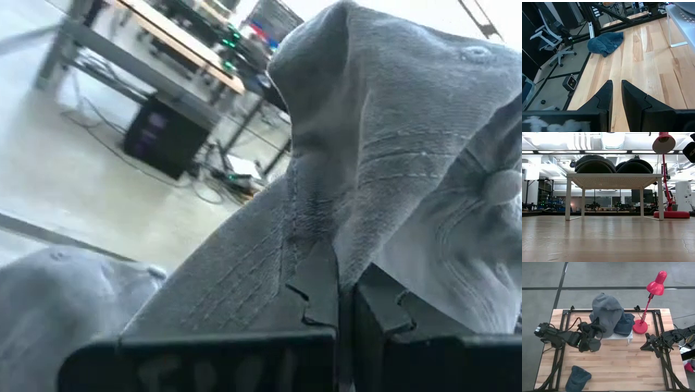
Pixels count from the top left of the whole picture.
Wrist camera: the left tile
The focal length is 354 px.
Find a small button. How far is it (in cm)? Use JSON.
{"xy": [498, 187], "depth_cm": 12.0}
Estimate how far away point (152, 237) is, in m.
2.21
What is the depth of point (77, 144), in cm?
240.3
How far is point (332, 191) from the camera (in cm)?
11.3
